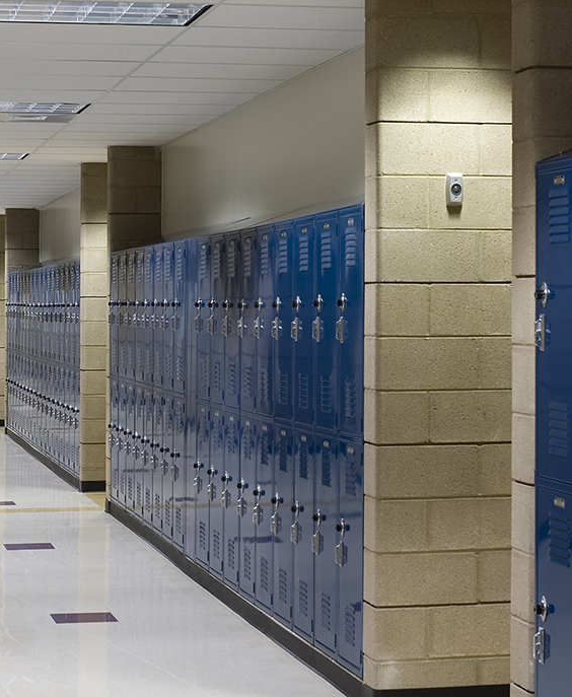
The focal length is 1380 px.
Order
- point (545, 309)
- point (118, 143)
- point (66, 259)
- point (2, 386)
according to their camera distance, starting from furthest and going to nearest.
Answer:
point (2, 386), point (66, 259), point (118, 143), point (545, 309)

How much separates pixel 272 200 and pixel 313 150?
71cm

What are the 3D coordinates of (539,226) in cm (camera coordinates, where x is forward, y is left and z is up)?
(382, -69, 33)

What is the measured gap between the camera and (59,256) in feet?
45.6

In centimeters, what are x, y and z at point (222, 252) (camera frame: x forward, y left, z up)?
(700, 32, 49)

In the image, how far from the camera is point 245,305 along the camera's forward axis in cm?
655

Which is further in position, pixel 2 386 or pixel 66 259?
pixel 2 386

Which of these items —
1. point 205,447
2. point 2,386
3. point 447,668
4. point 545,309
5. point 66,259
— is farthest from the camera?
point 2,386

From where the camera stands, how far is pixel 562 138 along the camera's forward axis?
3.87 m

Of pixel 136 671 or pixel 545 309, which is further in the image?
pixel 136 671

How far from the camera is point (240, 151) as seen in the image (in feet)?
25.6

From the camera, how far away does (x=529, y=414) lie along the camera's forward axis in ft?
12.8

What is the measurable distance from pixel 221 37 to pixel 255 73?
900 mm

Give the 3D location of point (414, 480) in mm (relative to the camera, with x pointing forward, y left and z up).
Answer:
(5042, -469, -482)

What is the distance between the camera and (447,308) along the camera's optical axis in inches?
199

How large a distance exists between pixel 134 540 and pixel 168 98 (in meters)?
2.92

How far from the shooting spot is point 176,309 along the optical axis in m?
7.96

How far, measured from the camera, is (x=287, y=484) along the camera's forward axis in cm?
598

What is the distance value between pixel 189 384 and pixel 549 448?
163 inches

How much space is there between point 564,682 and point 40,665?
2610mm

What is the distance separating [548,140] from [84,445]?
25.4ft

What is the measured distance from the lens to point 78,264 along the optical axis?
36.6 ft

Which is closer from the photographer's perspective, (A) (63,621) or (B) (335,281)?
(B) (335,281)
